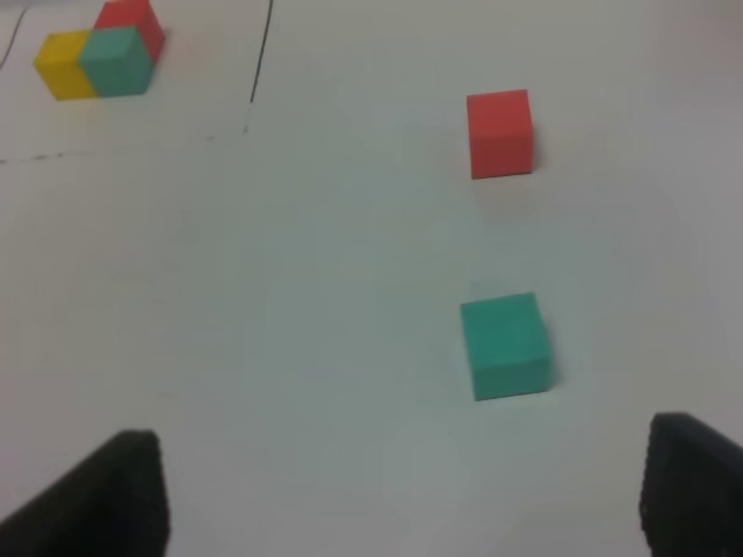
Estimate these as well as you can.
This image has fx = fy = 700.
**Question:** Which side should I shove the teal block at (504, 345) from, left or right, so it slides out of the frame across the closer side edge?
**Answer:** left

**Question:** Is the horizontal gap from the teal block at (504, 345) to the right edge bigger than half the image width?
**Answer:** no

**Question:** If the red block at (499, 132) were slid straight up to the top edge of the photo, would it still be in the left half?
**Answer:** no

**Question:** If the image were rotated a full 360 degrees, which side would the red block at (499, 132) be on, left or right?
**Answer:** right

